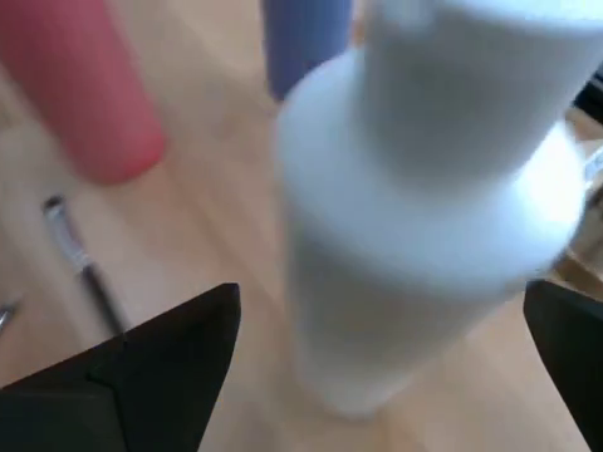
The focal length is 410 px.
To centre the white bottle near (x=429, y=158) in the next shot, should the wrist yaw left or right?
A: left B: right
Answer: B: right
If an ultrasonic sensor beside the lens pinged both, which echo would return first: the white bottle near (x=429, y=158) or the blue bottle near (x=307, y=24)?
A: the blue bottle B: the white bottle
Answer: B: the white bottle
If you read the photo like a line of English text, does the red bottle near (x=52, y=38) come before or after the middle?
A: after B: before
Answer: B: before
If this photo were mirrored horizontally, would the white bottle near (x=429, y=158) appear to the left or right of the red bottle near (x=52, y=38)?
A: left B: right
Answer: A: left
If each object's y is its pixel distance from the top edge of the image, which is nearer zero, the blue bottle near (x=307, y=24) or the white bottle near (x=429, y=158)?
A: the blue bottle B: the white bottle
Answer: A: the blue bottle
